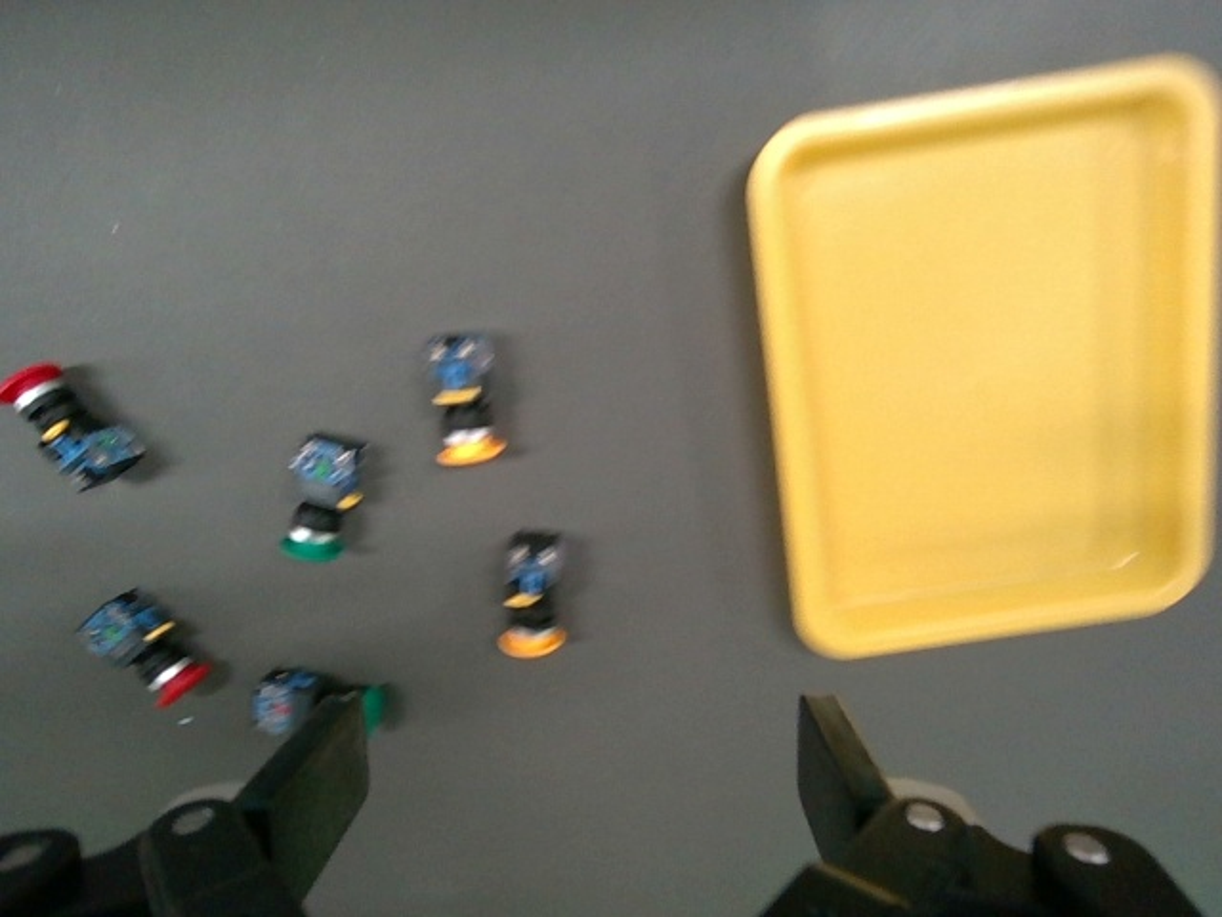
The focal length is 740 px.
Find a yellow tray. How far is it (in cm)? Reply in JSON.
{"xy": [993, 354], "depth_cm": 46.6}
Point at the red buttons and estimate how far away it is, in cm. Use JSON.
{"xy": [67, 430], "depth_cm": 45.1}
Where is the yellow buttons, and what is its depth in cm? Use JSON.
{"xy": [463, 405], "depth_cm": 45.0}
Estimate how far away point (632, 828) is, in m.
0.552
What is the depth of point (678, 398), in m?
0.477
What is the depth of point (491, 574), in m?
0.507
